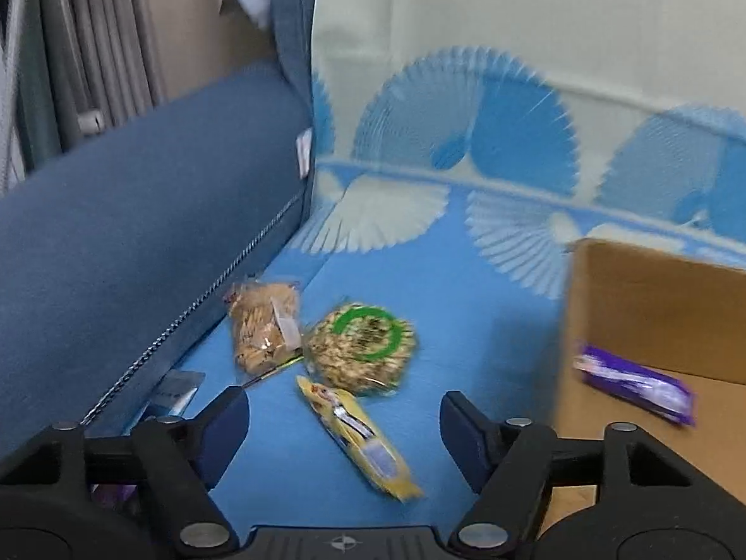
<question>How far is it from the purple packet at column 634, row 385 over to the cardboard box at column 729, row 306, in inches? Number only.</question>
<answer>3.8</answer>
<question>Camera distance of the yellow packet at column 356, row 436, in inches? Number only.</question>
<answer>12.1</answer>
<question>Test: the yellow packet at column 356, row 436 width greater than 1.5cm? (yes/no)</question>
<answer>Yes.</answer>
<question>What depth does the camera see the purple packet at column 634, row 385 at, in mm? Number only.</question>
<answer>286</answer>
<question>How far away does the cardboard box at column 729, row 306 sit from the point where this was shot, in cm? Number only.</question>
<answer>26.0</answer>
